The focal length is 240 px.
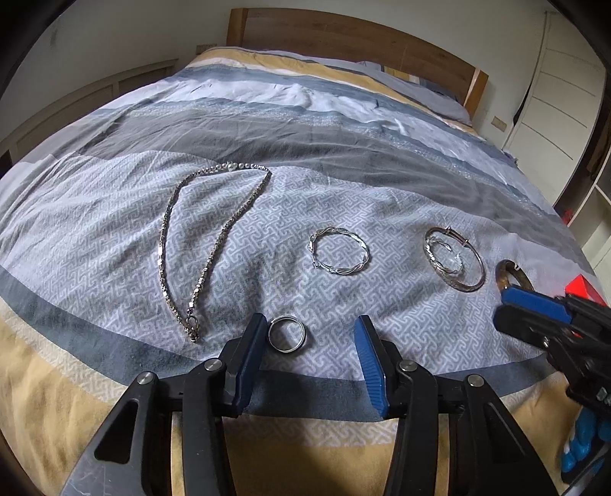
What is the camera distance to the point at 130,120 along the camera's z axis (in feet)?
0.847

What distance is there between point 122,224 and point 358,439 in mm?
190

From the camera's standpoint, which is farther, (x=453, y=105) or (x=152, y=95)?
(x=453, y=105)

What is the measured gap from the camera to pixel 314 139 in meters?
0.267

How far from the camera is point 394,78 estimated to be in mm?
1007

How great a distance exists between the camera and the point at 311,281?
0.431 feet

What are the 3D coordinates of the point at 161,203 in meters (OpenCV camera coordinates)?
(-0.110, -0.042, 0.145)

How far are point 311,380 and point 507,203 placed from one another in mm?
471

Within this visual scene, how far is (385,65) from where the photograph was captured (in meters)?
1.085

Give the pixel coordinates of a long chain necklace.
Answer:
(162,244)

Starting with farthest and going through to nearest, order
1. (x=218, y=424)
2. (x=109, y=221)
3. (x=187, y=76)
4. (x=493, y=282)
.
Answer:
(x=187, y=76) → (x=493, y=282) → (x=109, y=221) → (x=218, y=424)

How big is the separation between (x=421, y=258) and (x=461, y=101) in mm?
1841

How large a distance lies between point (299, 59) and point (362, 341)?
4.509 ft

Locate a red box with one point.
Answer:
[582, 289]

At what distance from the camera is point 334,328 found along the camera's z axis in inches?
4.57

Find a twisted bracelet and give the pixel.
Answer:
[363, 255]

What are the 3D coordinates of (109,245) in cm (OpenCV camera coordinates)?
(-13.1, -1.0, 11.2)

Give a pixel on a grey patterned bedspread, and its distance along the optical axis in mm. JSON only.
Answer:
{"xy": [343, 152], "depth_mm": 255}

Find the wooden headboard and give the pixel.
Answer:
[343,34]

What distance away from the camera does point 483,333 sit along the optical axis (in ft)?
0.416

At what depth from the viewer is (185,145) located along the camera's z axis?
0.208 metres

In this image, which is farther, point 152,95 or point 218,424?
point 152,95

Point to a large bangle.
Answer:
(467,284)
